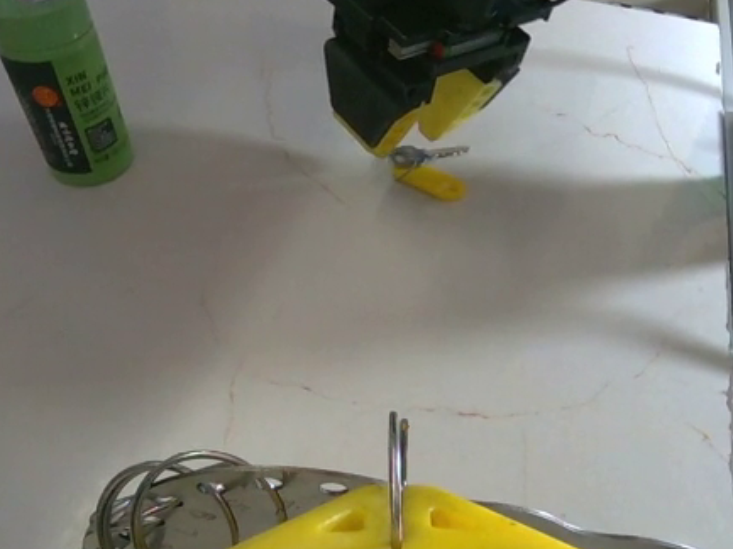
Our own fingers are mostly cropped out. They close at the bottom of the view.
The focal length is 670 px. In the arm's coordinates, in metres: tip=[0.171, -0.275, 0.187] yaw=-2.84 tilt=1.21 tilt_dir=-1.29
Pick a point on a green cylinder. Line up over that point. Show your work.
Green cylinder: at (36, 12)
Going straight down, the gripper lands: below the picture
Error right in the picture ≈ -0.170 m
Error up in the picture ≈ 0.273 m
Picture right, in the arm's axes = (cos(yaw), sin(yaw)) = (cos(-2.84), sin(-2.84)) = (-0.955, -0.297)
Picture up, in the arm's axes = (-sin(yaw), cos(yaw)) = (0.297, -0.955)
Move = error right × picture right + error up × picture up = -0.170 × (-0.955, -0.297) + 0.273 × (0.297, -0.955) = (0.243, -0.210) m
Goal = tip + move = (0.171, -0.275) + (0.243, -0.210) = (0.414, -0.485) m
Length of the move = √(0.243² + (-0.210)²) = 0.321 m
Already lined up (within 0.02 m)? 0.321 ≥ 0.02, so no
